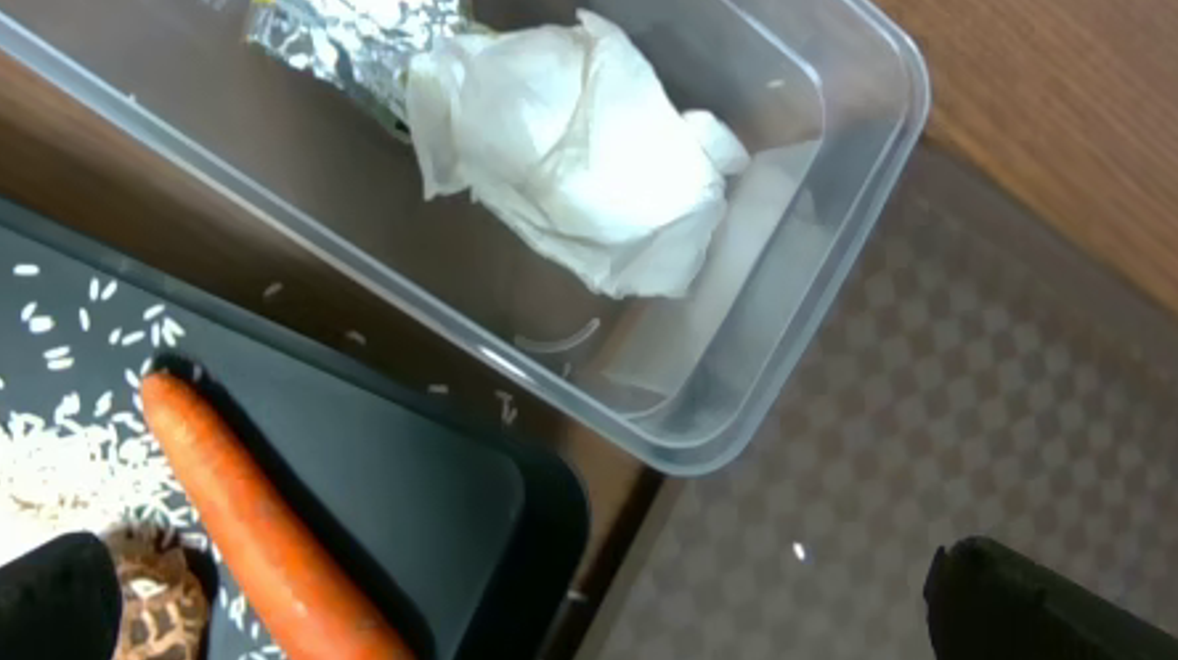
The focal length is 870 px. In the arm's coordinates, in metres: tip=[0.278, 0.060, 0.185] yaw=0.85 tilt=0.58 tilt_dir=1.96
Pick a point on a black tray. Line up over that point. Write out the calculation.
Black tray: pixel (447, 507)
Spot straight below the gripper: (359, 410)
Gap right in the picture ≈ 0.030 m
Gap up in the picture ≈ -0.032 m
Picture right, in the arm's axes = (cos(yaw), sin(yaw)) = (cos(0.85), sin(0.85)) = (0.660, 0.751)
Picture up, in the arm's axes = (-sin(yaw), cos(yaw)) = (-0.751, 0.660)
Move = gap right × picture right + gap up × picture up = 0.030 × (0.660, 0.751) + (-0.032) × (-0.751, 0.660) = (0.044, 0.001) m
New position = tip + move = (0.278, 0.060) + (0.044, 0.001) = (0.322, 0.061) m
Length of the move = √(0.044² + 0.001²) = 0.044 m
Lined up to begin with (within 0.02 m)? 0.044 ≥ 0.02, so no
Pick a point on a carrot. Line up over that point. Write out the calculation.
Carrot: pixel (351, 658)
Spot straight below the gripper: (359, 410)
Gap right in the picture ≈ -0.003 m
Gap up in the picture ≈ -0.069 m
Picture right, in the arm's axes = (cos(yaw), sin(yaw)) = (cos(0.85), sin(0.85)) = (0.660, 0.751)
Picture up, in the arm's axes = (-sin(yaw), cos(yaw)) = (-0.751, 0.660)
Move = gap right × picture right + gap up × picture up = -0.003 × (0.660, 0.751) + (-0.069) × (-0.751, 0.660) = (0.050, -0.048) m
New position = tip + move = (0.278, 0.060) + (0.050, -0.048) = (0.328, 0.012) m
Length of the move = √(0.050² + (-0.048)²) = 0.069 m
Lined up to begin with (within 0.02 m)? 0.069 ≥ 0.02, so no
